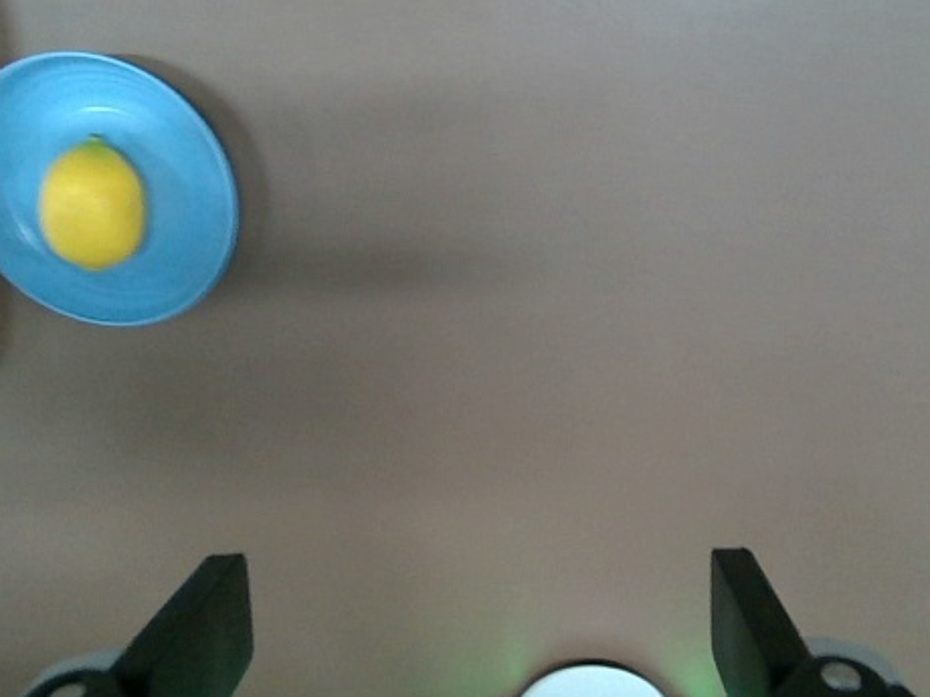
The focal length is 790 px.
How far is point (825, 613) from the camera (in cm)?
67.3
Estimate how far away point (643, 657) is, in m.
0.695
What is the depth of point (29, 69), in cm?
51.9
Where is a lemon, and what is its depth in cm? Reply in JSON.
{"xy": [91, 190], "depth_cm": 50.7}
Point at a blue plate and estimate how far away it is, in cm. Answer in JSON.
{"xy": [47, 102], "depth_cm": 53.7}
